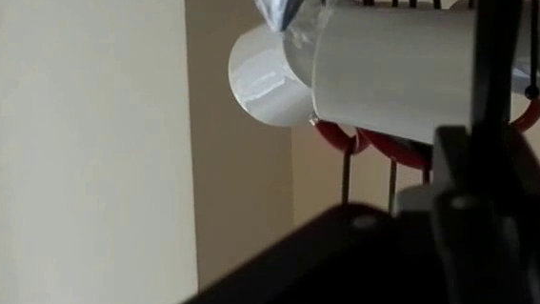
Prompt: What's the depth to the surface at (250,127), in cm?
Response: Close to 101.2 cm.

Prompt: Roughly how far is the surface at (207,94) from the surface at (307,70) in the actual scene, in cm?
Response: roughly 48.9 cm

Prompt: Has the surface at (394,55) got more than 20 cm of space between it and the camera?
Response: Yes.

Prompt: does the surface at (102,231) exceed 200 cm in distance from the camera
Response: No.

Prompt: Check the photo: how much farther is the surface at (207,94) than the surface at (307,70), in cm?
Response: 47.7 cm farther.

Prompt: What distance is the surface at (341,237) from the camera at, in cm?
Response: 11.3 cm.

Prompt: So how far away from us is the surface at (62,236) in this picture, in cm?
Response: 103.6 cm.

